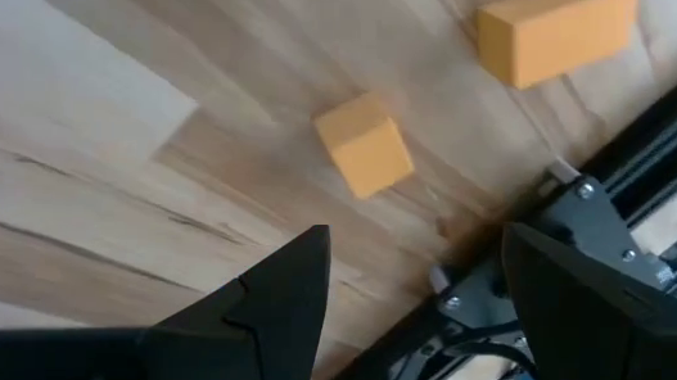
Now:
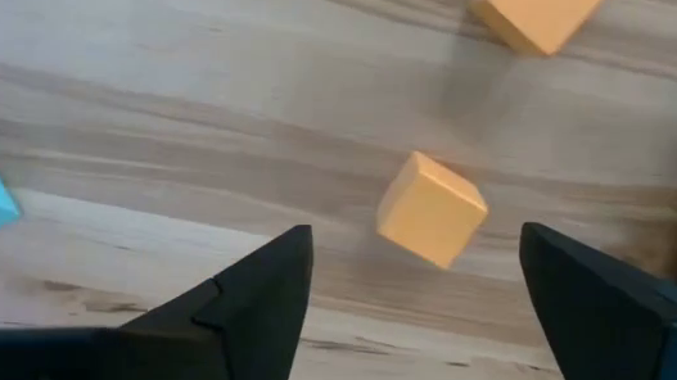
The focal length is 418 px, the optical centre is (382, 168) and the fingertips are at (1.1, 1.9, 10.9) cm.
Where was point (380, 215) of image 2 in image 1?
[326, 133]
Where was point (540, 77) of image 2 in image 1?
[478, 87]
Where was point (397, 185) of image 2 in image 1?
[354, 117]
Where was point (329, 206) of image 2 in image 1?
[271, 98]
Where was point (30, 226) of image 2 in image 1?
out of view
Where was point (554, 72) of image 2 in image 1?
[486, 88]
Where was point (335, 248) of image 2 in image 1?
[254, 138]
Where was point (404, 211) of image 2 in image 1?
[360, 147]
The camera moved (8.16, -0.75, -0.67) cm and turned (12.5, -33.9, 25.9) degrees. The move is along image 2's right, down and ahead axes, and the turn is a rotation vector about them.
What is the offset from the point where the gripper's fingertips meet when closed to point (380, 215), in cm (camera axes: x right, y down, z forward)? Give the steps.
Match in image 1: (326, 133)
Lens distortion: small
Without the rotation = (326, 133) rotated by (-12.5, 33.9, -25.9) degrees = (592, 195)
Shift in x = 592 − 380 = 212 px
Pixels from centre = 592 − 382 = 210 px
Depth = (focal length × move right − pixels from centre × move ahead) / shift = (418 × 8.16 − 210 × (-0.67)) / 212 = (3410.88 − (-140.7)) / 212 = 3551.58 / 212 = 16.8 cm
Right of the camera = (x − centre x) × depth / focal length = (380 − 382) × 16.8 / 418 = -0.1 cm
Down from the camera = (y − centre y) × depth / focal length = (215 − 168) × 16.8 / 418 = 1.9 cm
From the fingertips = (right, down, depth) − fingertips = (-0.1, 1.9, 16.8) − (1.1, 1.9, 10.9) = (-1.2, 0.0, 5.9) cm
Between the fingers? no
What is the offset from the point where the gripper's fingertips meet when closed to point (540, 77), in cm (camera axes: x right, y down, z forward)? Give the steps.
Match in image 1: (478, 87)
Lens distortion: small
Without the rotation = (478, 87) rotated by (-12.5, 33.9, -25.9) degrees = (757, 54)
Shift in x = 757 − 540 = 217 px
Pixels from centre = 757 − 382 = 375 px
Depth = (focal length × move right − pixels from centre × move ahead) / shift = (418 × 8.16 − 375 × (-0.67)) / 217 = (3410.88 − (-251.25)) / 217 = 3662.13 / 217 = 16.9 cm
Right of the camera = (x − centre x) × depth / focal length = (540 − 382) × 16.9 / 418 = 6.4 cm
Down from the camera = (y − centre y) × depth / focal length = (77 − 168) × 16.9 / 418 = -3.7 cm
From the fingertips = (right, down, depth) − fingertips = (6.4, -3.7, 16.9) − (1.1, 1.9, 10.9) = (5.3, -5.6, 6.0) cm
Between the fingers? no
